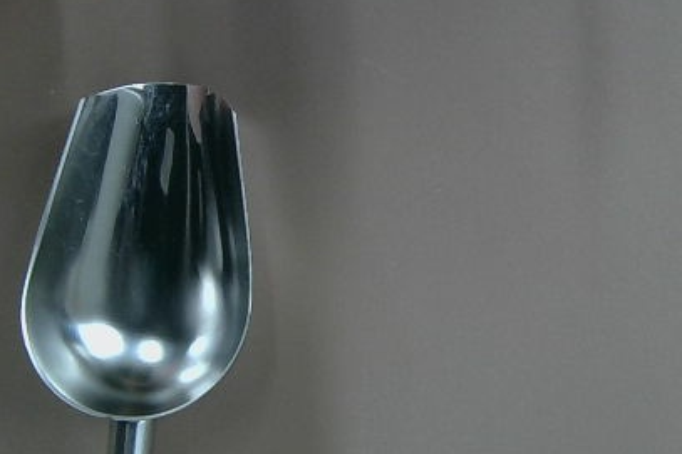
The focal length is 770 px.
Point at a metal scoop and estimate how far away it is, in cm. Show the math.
Position in the image: (136, 294)
Opposite edges: (22, 331), (215, 382)
Span in pixels = sqrt((215 - 22)**2 + (382 - 331)**2) = 200 px
Physical span ~ 8.5 cm
Distance = focal length * physical span / span in pixels = 770 * 8.5 / 200 = 32.7 cm
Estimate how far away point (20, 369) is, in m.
0.374
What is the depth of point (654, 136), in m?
0.358
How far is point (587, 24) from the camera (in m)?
0.355
